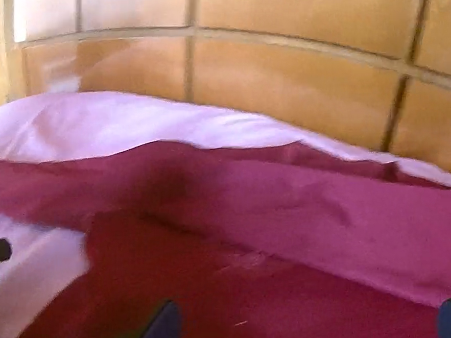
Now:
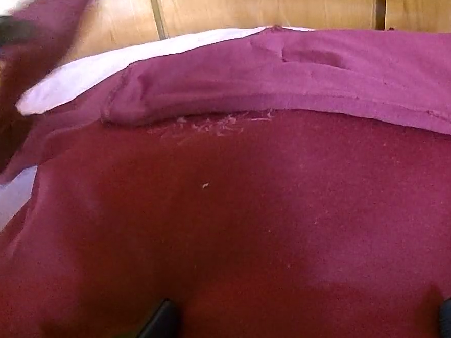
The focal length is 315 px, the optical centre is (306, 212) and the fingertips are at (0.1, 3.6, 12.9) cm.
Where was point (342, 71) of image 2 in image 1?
[344, 227]
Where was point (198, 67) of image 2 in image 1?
[227, 188]
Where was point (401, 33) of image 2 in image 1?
[401, 187]
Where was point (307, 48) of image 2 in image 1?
[322, 194]
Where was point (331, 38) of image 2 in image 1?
[343, 188]
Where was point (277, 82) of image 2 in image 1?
[292, 228]
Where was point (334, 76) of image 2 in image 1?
[337, 232]
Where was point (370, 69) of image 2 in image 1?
[366, 226]
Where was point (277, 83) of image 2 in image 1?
[292, 229]
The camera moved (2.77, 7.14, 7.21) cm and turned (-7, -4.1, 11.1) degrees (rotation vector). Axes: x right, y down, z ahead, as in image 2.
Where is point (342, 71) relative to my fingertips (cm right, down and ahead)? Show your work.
In image 1: (344, 227)
Lens distortion: too large to triangulate
Estimated depth ≈ 20.9 cm
Right of the camera ≈ 2.6 cm
Down from the camera ≈ -10.1 cm
From the fingertips = (right, down, depth) - fingertips = (2.6, -10.1, 20.9) - (0.1, 3.6, 12.9) = (2.5, -13.7, 8.0) cm
Is that point where the fingertips would close? no
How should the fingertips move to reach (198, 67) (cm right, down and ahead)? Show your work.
In image 1: (227, 188)
Lens distortion: too large to triangulate
Estimated depth ≈ 23.2 cm
Right of the camera ≈ -9.0 cm
Down from the camera ≈ -12.1 cm
From the fingertips = (right, down, depth) - fingertips = (-9.0, -12.1, 23.2) - (0.1, 3.6, 12.9) = (-9.1, -15.7, 10.3) cm
Is that point where the fingertips would close? no
